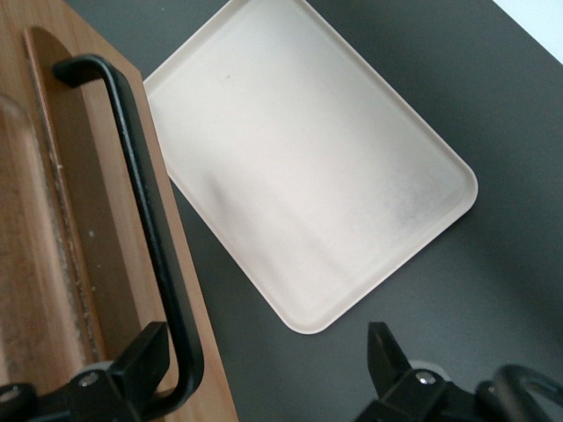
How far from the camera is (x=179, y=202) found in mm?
421

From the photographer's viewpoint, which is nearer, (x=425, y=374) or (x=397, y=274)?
(x=425, y=374)

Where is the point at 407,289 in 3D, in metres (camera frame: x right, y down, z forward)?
(0.133, 0.085, 0.368)

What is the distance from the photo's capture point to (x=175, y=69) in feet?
1.403

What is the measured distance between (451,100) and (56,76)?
1.193 ft

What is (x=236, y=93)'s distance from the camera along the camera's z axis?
412 millimetres

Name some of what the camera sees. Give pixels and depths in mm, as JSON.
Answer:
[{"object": "handle", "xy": [145, 202], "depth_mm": 170}]

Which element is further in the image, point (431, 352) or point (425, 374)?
point (431, 352)

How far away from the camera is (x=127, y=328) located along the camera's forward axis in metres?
0.174

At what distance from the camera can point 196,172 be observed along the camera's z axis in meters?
0.416

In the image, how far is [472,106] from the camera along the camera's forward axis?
0.366m

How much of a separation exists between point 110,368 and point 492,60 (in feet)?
1.439

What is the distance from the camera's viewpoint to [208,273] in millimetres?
409

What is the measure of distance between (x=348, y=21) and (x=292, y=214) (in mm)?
235

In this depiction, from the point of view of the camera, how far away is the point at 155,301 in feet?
0.631

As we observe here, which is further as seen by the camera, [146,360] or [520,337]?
[520,337]

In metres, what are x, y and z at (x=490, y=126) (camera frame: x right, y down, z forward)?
(0.221, -0.092, 0.362)

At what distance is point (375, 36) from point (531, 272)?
0.309m
